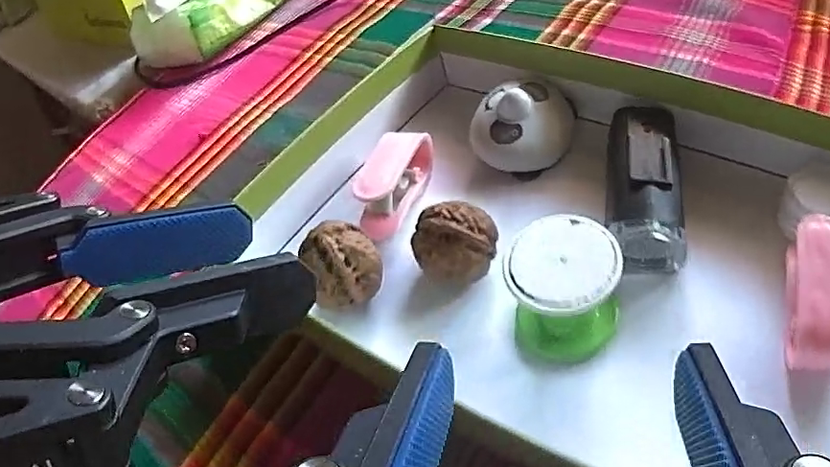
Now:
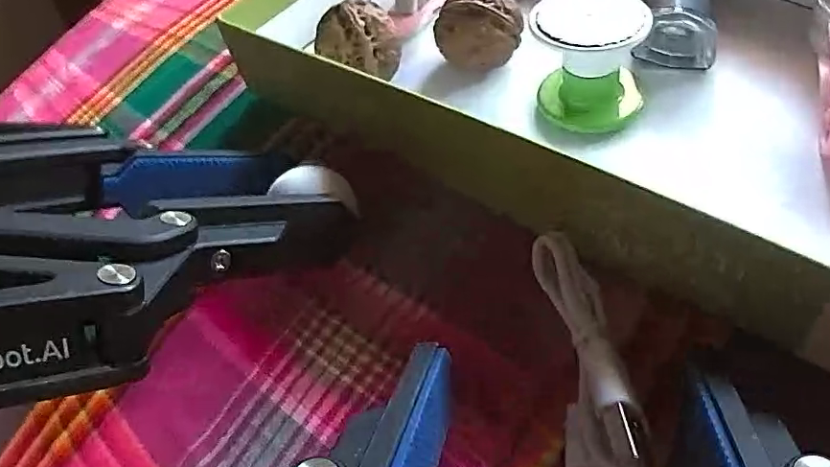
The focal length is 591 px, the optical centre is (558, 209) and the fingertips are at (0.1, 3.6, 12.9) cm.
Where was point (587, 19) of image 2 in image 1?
[559, 267]
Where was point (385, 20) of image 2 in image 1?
[364, 245]
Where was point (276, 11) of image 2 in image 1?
[256, 215]
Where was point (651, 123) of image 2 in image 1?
[625, 340]
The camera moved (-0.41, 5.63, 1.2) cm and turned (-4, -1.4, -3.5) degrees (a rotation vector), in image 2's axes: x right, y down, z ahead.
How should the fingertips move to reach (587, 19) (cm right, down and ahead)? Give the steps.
In image 1: (559, 267)
Lens distortion: small
With the camera's turn undone = (559, 267) rotated by (4, 1.4, 3.5) degrees = (571, 226)
Shift in y = 226 − 19 = 207 px
Pixels from centre = 226 − 209 = 17 px
Depth = (focal length × move down − pixels from centre × move ahead) ÷ shift = (591 × 5.63 − 17 × 1.2) ÷ 207 = (3327.33 − 20.4) ÷ 207 = 3306.93 ÷ 207 = 16.0 cm
Right of the camera ≈ 0.8 cm
Down from the camera ≈ -5.3 cm
From the fingertips = (right, down, depth) − fingertips = (0.8, -5.3, 16.0) − (0.1, 3.6, 12.9) = (0.7, -8.9, 3.1) cm
Would the fingertips close on that exact spot? no
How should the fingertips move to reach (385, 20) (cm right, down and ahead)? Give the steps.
In image 1: (364, 245)
Lens distortion: too large to triangulate
Depth ≈ 17.6 cm
Right of the camera ≈ -5.5 cm
Down from the camera ≈ -6.0 cm
From the fingertips = (right, down, depth) − fingertips = (-5.5, -6.0, 17.6) − (0.1, 3.6, 12.9) = (-5.6, -9.6, 4.7) cm
Would the fingertips close on that exact spot? no
